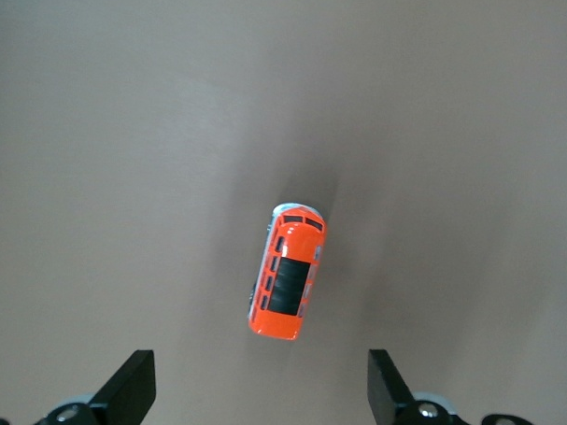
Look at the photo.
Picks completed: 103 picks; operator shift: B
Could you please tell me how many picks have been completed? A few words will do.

103 picks

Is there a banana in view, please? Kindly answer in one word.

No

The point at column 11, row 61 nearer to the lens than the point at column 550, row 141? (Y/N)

Y

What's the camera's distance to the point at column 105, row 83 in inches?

12.9

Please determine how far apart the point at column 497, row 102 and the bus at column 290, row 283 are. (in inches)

10.9

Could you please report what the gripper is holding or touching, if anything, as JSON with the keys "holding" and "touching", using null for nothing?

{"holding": null, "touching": null}

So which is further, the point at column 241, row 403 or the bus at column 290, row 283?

point at column 241, row 403

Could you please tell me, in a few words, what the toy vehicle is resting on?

A plain grey surface

